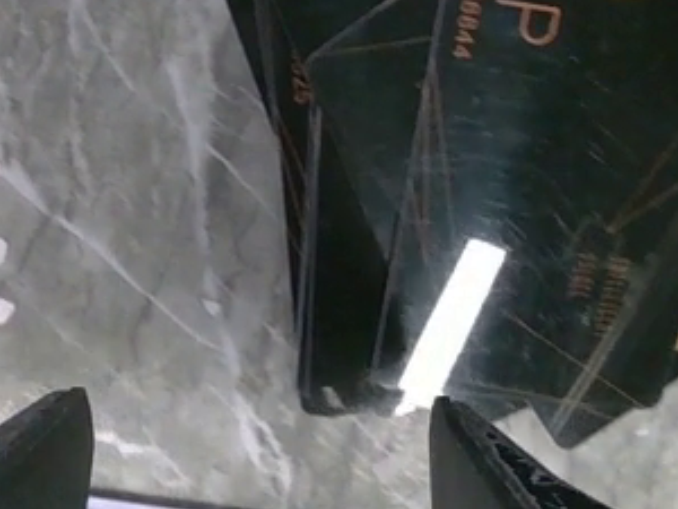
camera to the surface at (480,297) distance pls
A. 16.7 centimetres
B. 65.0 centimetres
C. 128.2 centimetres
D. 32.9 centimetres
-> A
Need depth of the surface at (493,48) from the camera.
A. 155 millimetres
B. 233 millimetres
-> A
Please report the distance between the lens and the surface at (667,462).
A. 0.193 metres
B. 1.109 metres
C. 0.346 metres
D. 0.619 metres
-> A
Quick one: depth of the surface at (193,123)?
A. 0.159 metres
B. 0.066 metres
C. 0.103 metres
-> A
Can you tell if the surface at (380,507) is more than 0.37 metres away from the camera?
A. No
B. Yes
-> A
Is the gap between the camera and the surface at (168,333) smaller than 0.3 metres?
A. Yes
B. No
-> A
